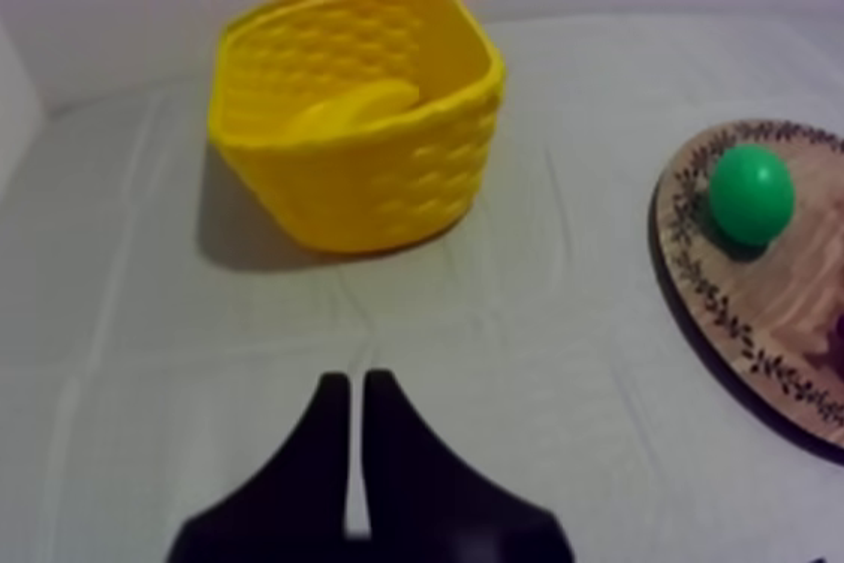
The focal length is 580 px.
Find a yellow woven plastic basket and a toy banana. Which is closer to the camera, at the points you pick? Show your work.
Yellow woven plastic basket: at (361, 195), depth ~ 34.0 cm
Toy banana: at (356, 107), depth ~ 51.3 cm
Compare the depths: 34.0 < 51.3
Closer to the camera: yellow woven plastic basket
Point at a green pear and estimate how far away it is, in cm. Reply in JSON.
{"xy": [751, 195], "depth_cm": 30.3}
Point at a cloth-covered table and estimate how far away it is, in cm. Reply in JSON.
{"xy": [71, 375], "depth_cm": 38.1}
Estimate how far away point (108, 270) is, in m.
0.450
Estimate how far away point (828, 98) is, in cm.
41.8
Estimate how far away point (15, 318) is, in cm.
43.8
